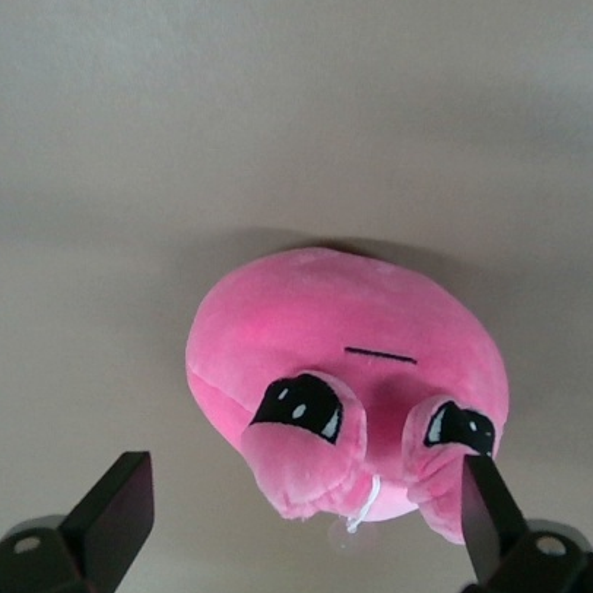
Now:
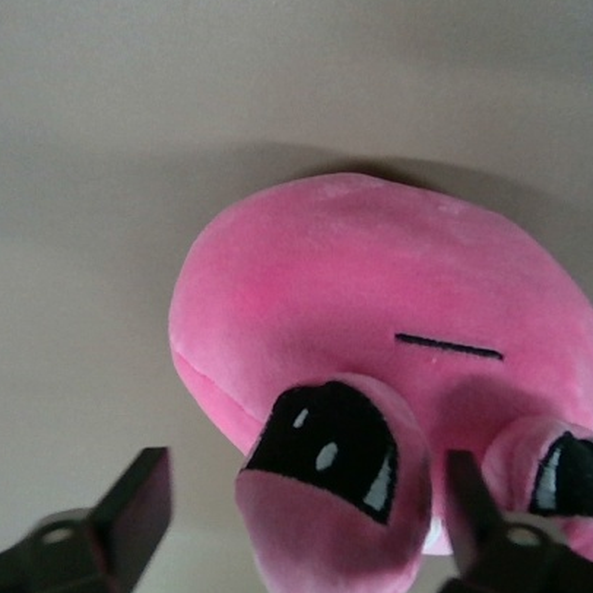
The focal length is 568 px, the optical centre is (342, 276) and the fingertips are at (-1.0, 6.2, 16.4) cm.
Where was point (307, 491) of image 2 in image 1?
[288, 428]
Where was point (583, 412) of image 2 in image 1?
[475, 402]
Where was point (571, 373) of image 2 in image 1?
[465, 375]
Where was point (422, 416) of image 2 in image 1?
[362, 398]
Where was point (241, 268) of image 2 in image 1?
[242, 309]
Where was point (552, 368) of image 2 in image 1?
[450, 370]
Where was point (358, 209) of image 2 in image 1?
[321, 270]
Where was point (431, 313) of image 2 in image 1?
[368, 334]
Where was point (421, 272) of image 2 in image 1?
[362, 308]
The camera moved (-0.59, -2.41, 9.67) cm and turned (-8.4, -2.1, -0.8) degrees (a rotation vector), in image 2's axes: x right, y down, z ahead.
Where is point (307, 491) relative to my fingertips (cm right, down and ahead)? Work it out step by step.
Same point in image 1: (288, 428)
Lens distortion: small
Corrected for the turn = (288, 428) rotated by (8.4, 2.1, 0.8) degrees = (309, 341)
Parallax in y = 341 - 491 = -150 px
Pixels from centre = 341 - 276 = 65 px
Depth = (focal length · move down - pixels from centre · move ahead) / parallax = (568 · (-2.41) - 65 · 9.67) / (-150) = (-1368.88 - 628.55) / (-150) = -1997.43 / (-150) = 13.3 cm
Right of the camera = (x - centre x) · depth / focal length = (307 - 342) · 13.3 / 568 = -0.8 cm
Down from the camera = (y - centre y) · depth / focal length = (491 - 276) · 13.3 / 568 = 5.0 cm
From the fingertips = (right, down, depth) - fingertips = (-0.8, 5.0, 13.3) - (-1.0, 6.2, 16.4) = (0.2, -1.2, -3.1) cm
Would the fingertips close on that exact spot? maybe
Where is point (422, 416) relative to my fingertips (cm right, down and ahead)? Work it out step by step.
Same point in image 1: (362, 398)
Lens distortion: small
Corrected for the turn = (362, 398) rotated by (8.4, 2.1, 0.8) degrees = (381, 313)
Parallax in y = 313 - 416 = -103 px
Pixels from centre = 313 - 276 = 37 px
Depth = (focal length · move down - pixels from centre · move ahead) / parallax = (568 · (-2.41) - 37 · 9.67) / (-103) = (-1368.88 - 357.79) / (-103) = -1726.67 / (-103) = 16.8 cm
Right of the camera = (x - centre x) · depth / focal length = (422 - 342) · 16.8 / 568 = 2.4 cm
Down from the camera = (y - centre y) · depth / focal length = (416 - 276) · 16.8 / 568 = 4.1 cm
From the fingertips = (right, down, depth) - fingertips = (2.4, 4.1, 16.8) - (-1.0, 6.2, 16.4) = (3.4, -2.1, 0.4) cm
Would the fingertips close on that exact spot? no
